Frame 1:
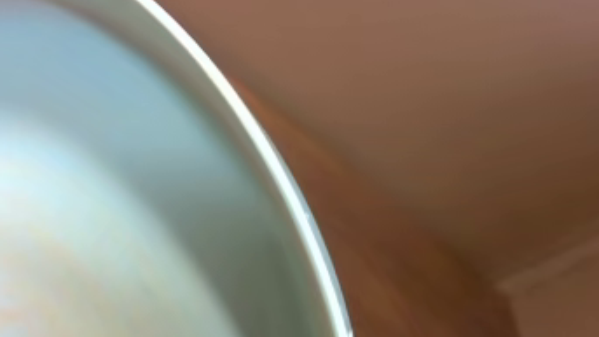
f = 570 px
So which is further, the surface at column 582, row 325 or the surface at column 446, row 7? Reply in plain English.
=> Comparing the surface at column 582, row 325 with the surface at column 446, row 7, the object at greater depth is the surface at column 582, row 325.
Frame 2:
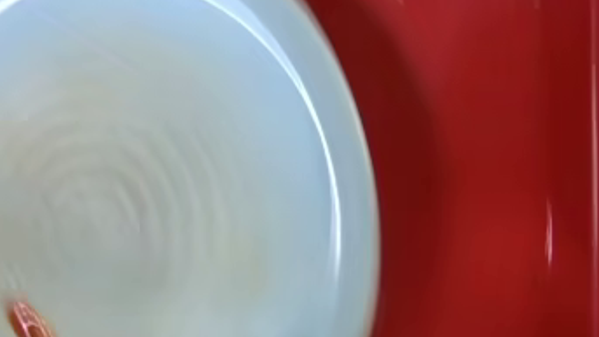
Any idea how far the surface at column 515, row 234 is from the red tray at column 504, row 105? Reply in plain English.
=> Straight-line distance, the surface at column 515, row 234 to the red tray at column 504, row 105: 3.4 centimetres.
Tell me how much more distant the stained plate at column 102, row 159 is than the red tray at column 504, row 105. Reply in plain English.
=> Behind the red tray at column 504, row 105, at a greater camera distance, sits the stained plate at column 102, row 159, by 2.6 centimetres.
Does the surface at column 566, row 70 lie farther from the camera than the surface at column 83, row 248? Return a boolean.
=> false
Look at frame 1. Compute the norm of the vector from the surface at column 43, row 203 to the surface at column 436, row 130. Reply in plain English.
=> The surface at column 436, row 130 lies at a distance from the surface at column 43, row 203 of about 56.9 centimetres.
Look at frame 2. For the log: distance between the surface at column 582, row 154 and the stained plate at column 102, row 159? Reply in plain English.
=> The surface at column 582, row 154 and the stained plate at column 102, row 159 are 13.3 centimetres apart.
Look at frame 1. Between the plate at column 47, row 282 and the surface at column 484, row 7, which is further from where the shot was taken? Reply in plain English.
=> Out of the surface at column 484, row 7 and the plate at column 47, row 282, the one further from the camera is the surface at column 484, row 7.
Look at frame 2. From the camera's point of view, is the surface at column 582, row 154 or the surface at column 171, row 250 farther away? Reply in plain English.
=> Measured from the camera, the farther of the surface at column 171, row 250 and the surface at column 582, row 154 is the surface at column 171, row 250.
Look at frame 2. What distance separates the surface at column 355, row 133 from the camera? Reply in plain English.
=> The surface at column 355, row 133 is at a depth of 15.3 centimetres.
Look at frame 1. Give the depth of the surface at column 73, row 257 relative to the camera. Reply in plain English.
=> From the lens, the surface at column 73, row 257 is about 13.6 centimetres away.
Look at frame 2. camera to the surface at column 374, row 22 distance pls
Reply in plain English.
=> The distance from the camera to the surface at column 374, row 22 comes out to 15.7 centimetres.
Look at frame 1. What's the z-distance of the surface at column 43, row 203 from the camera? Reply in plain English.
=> From the lens, the surface at column 43, row 203 is about 13.8 centimetres away.
